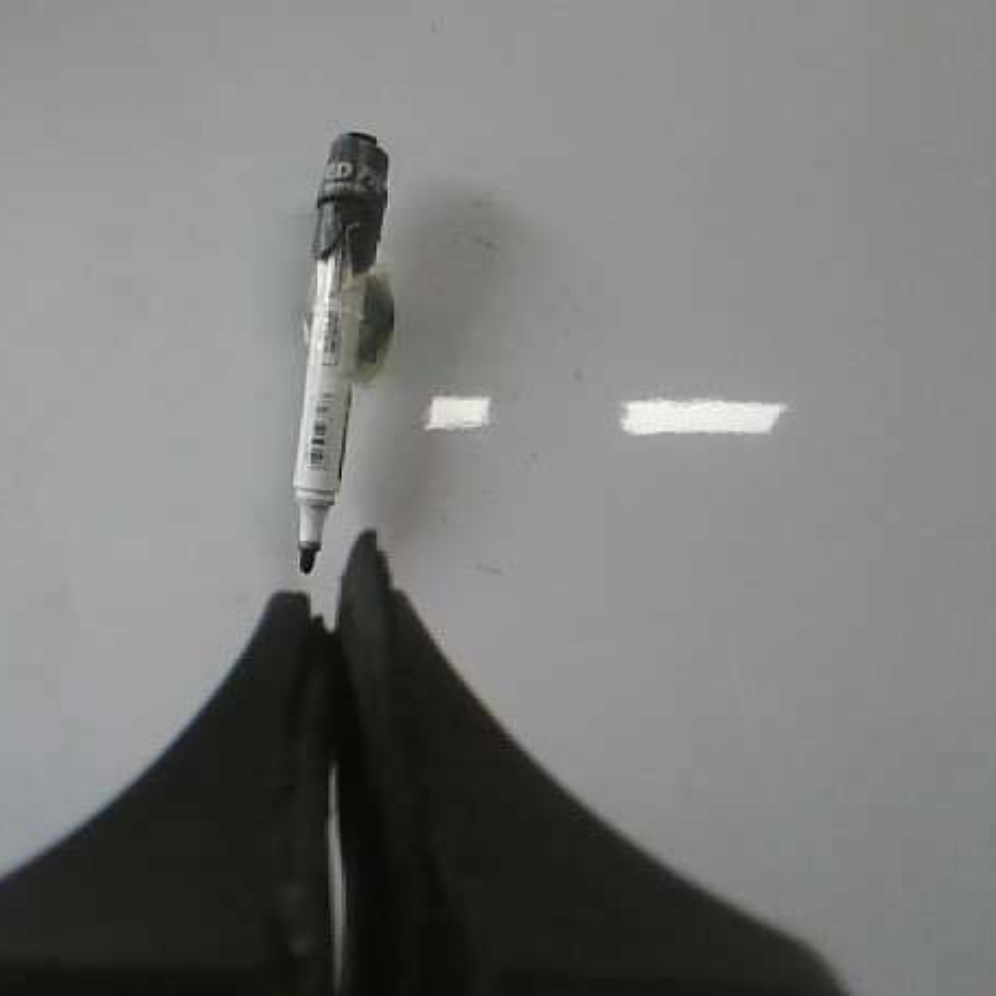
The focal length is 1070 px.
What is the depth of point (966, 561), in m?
0.34
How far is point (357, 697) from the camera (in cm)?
10.8
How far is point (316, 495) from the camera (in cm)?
31.6
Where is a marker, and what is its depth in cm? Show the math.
Pixel: (336, 338)
Opposite edges: (316, 555), (358, 133)
Size in pixels = √((358 - 316)² + (555 - 133)²) = 424 px
Physical size ≈ 12.8 cm
Distance from the camera = focal length · physical size / size in pixels = 1070 · 12.8 / 424 = 32.3 cm
